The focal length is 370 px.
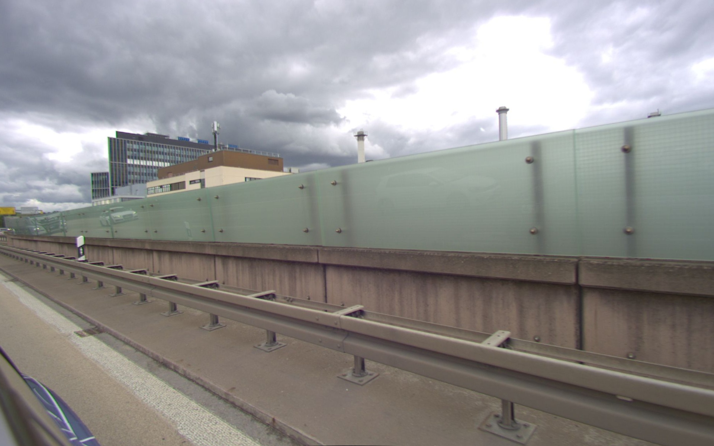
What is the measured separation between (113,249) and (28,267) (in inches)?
258

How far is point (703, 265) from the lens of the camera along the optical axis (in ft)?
8.05

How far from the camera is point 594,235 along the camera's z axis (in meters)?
2.98

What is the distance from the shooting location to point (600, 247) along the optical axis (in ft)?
9.76

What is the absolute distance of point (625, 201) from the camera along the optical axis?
290 cm

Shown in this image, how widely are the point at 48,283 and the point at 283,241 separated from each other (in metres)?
8.21

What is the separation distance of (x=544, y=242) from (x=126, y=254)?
10.6 metres

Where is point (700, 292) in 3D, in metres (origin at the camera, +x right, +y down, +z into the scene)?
(2.38, 0.47, 2.54)

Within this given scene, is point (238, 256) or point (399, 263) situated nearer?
point (399, 263)

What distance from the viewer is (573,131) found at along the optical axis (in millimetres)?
2988

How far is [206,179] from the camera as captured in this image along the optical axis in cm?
7779

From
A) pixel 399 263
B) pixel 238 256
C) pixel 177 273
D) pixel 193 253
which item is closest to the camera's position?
pixel 399 263

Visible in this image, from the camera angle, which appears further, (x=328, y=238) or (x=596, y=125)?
(x=328, y=238)

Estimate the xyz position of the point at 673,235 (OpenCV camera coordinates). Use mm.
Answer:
(2330, 95, 2686)

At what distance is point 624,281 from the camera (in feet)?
8.92

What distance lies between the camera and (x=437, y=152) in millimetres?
3769

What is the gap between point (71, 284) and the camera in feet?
31.0

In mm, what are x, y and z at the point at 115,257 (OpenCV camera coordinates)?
(-6865, 995, 10792)

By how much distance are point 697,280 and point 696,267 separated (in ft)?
0.28

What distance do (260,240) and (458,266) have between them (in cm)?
343

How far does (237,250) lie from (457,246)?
3842 millimetres

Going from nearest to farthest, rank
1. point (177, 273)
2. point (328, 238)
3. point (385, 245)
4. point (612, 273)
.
point (612, 273) → point (385, 245) → point (328, 238) → point (177, 273)

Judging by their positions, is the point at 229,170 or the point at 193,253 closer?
the point at 193,253
